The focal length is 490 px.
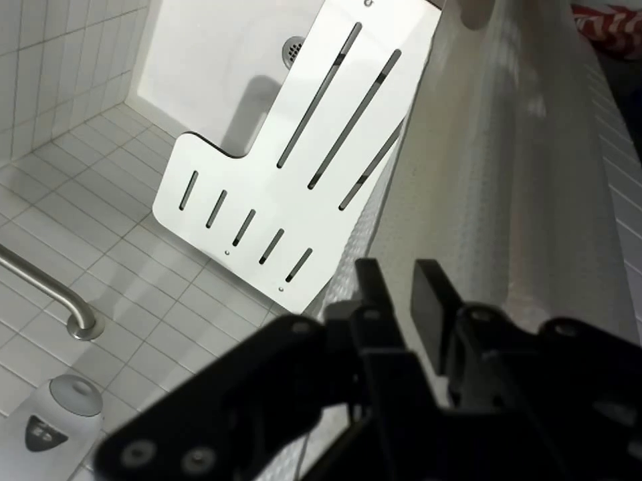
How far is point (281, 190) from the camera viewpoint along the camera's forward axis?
120.7 centimetres

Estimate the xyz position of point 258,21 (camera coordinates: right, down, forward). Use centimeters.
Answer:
(-19.1, -66.7, 148.8)

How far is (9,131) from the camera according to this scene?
4.004ft

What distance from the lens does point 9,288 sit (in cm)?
110.9

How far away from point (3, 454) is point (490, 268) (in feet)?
2.97

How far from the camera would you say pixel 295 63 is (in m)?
1.02

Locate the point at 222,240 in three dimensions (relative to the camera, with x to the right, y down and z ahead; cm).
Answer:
(-27.7, -0.1, 136.8)

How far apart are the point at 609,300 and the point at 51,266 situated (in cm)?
123.3

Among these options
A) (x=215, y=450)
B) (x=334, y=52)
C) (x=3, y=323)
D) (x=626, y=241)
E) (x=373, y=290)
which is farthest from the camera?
(x=3, y=323)

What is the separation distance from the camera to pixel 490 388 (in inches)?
4.11

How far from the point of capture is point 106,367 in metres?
1.11

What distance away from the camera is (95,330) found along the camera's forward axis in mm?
1144

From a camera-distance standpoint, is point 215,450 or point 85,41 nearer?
point 215,450

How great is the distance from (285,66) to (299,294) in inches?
28.43

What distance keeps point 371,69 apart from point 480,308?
0.92 meters

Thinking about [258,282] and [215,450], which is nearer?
[215,450]

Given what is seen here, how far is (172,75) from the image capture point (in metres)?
1.67

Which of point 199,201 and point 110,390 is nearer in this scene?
point 110,390

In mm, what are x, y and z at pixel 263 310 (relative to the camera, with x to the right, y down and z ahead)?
(-169, 208, 1441)

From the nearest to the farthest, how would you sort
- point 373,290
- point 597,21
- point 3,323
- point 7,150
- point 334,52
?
point 373,290, point 334,52, point 3,323, point 597,21, point 7,150

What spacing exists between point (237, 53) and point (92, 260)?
2.587ft

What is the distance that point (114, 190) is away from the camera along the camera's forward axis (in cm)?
143.8

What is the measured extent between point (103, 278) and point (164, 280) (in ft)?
0.52
